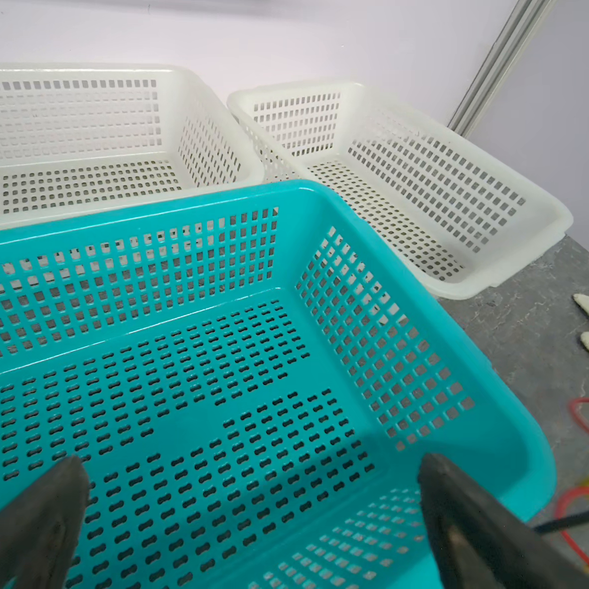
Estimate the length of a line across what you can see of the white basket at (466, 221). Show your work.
Physical span ~ 35.3 cm
Opposite edges: (260, 88), (524, 266)
Span in the image = sqrt((524 - 260)**2 + (266 - 88)**2) = 318 px
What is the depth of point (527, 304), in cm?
42.5
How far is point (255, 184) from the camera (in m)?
0.31
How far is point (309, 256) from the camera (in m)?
0.33
